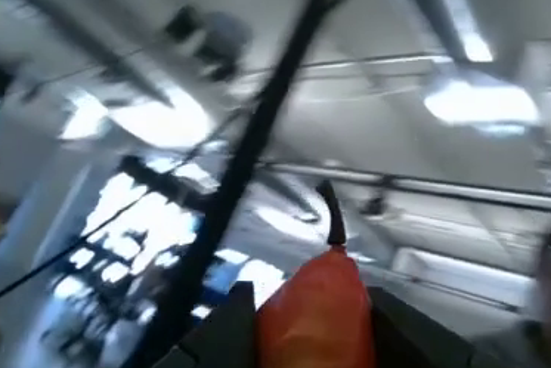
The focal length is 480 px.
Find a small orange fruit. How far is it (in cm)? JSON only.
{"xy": [312, 348], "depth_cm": 8.6}
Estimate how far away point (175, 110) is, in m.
3.93
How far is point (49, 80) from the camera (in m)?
4.08
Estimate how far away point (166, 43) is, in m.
3.41
